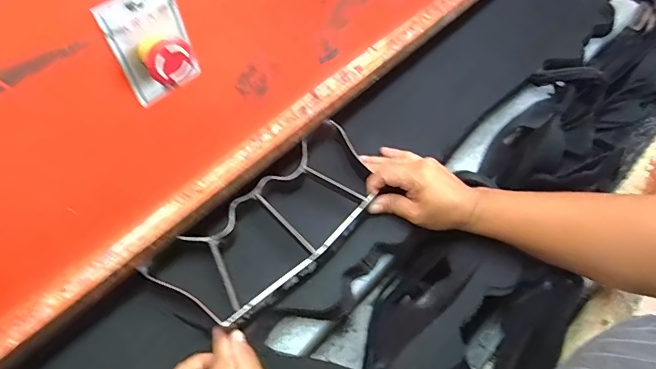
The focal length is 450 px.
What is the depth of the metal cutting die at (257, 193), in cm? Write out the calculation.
Endpoints: (150, 281), (344, 129)
Physical size ≈ 27.6 cm
Apparent size = sqrt((344 - 150)^2 + (281 - 129)^2) = 246 px
Depth = focal length * physical size / apparent size = 450 * 27.6 / 246 = 50.5 cm
